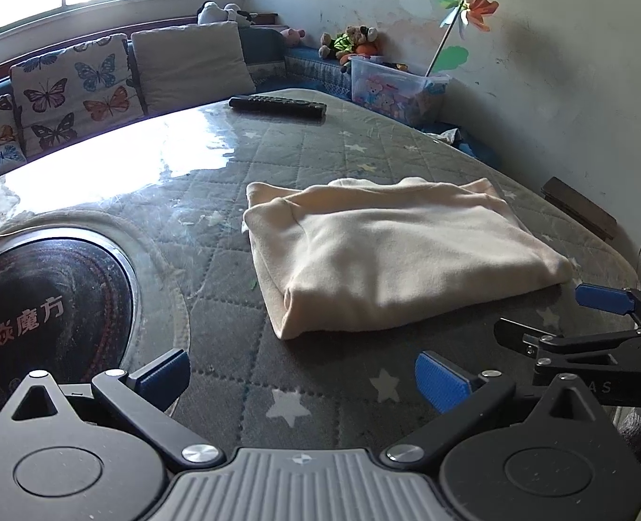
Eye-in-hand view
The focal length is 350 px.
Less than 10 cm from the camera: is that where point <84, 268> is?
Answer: No.
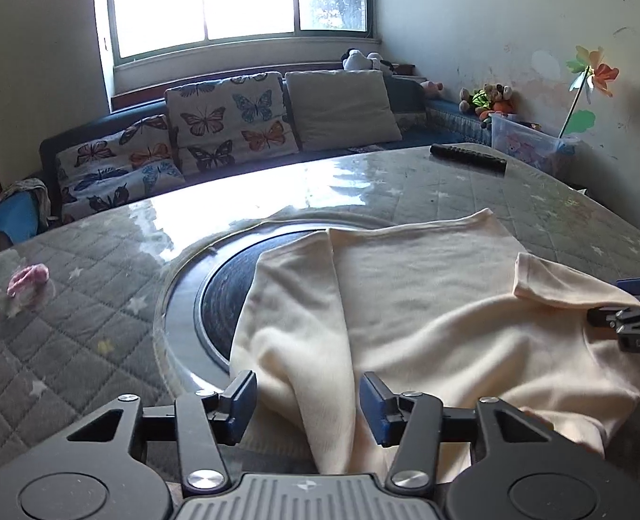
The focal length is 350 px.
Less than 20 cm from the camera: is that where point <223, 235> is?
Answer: No.
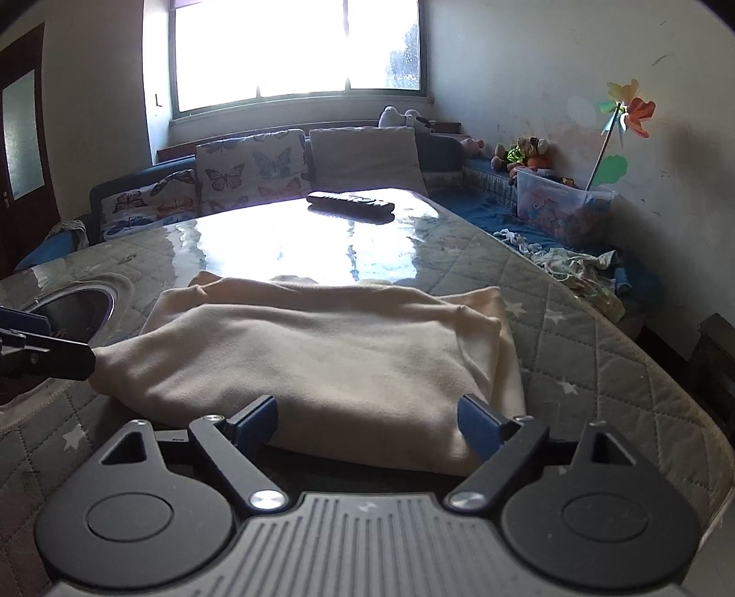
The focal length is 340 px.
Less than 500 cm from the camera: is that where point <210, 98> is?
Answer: Yes.
